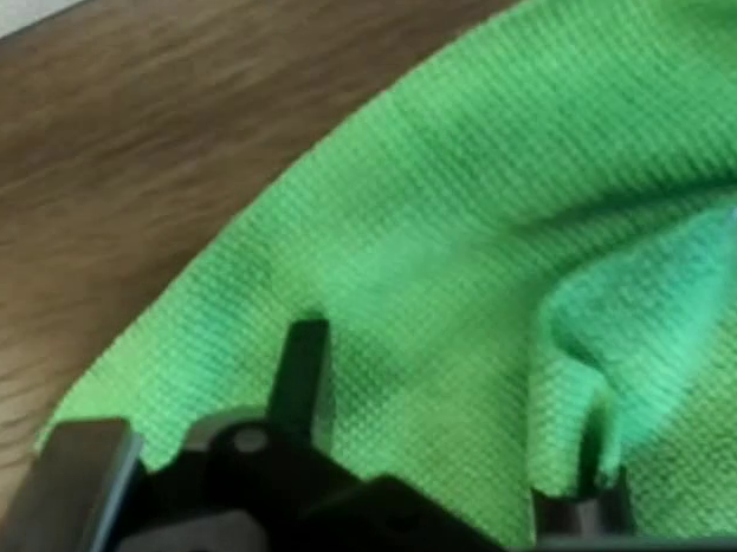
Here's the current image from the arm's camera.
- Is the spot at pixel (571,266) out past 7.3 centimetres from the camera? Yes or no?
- yes
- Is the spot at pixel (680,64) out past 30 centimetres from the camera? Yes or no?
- no
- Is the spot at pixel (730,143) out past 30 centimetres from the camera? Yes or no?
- no
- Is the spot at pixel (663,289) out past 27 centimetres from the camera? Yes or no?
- no
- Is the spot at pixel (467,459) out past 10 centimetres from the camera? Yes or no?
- yes
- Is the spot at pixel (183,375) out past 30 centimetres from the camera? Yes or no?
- no
